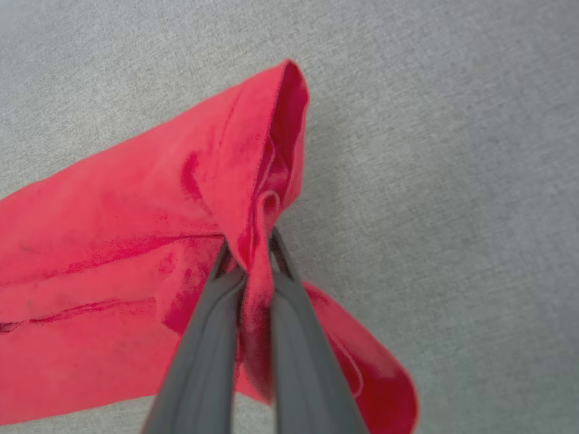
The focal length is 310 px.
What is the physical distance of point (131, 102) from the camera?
0.189 metres

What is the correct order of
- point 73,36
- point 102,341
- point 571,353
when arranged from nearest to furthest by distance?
point 571,353, point 102,341, point 73,36

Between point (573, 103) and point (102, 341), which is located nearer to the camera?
point (573, 103)

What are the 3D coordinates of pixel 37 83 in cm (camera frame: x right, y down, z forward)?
(-19.8, -10.7, 21.7)

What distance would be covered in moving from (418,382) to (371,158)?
0.337 feet

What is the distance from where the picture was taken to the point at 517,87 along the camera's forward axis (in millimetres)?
146

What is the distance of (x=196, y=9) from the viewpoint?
19.1 centimetres

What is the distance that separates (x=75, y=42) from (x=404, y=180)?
10.03 inches

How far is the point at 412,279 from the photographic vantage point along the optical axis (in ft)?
0.479

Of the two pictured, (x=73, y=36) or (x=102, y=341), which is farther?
(x=73, y=36)

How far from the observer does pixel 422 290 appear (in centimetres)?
14.5

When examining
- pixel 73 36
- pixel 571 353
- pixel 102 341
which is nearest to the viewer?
pixel 571 353

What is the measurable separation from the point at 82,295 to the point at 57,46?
0.201 meters

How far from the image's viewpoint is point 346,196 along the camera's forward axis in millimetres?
156

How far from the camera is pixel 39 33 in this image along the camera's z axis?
233mm

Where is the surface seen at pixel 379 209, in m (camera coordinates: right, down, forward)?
(0.042, -0.004, 0.152)

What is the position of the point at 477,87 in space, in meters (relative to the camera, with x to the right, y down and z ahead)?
(0.085, -0.059, 0.150)

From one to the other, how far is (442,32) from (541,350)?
148 millimetres

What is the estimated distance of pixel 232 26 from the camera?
0.183m

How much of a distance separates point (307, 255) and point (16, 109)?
25.8 cm

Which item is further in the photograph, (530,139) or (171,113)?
(171,113)

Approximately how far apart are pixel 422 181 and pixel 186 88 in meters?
0.142

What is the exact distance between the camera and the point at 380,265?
0.489 feet
